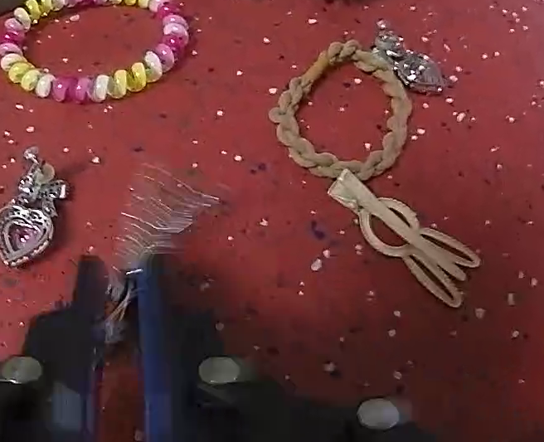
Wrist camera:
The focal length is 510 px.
- Work out whether the point at (540, 14) or the point at (336, 90) is the more distant one.
- the point at (540, 14)
- What depth does the camera see the point at (124, 94) at?
- 16.5 cm
- Range to the point at (195, 284)?
- 14.1 cm
- Depth reading at the point at (411, 386)?
- 13.9 cm
- What is the depth value of the point at (366, 380)?
- 13.7 cm
- What's the camera's distance to the point at (440, 178)?
- 17.4 cm
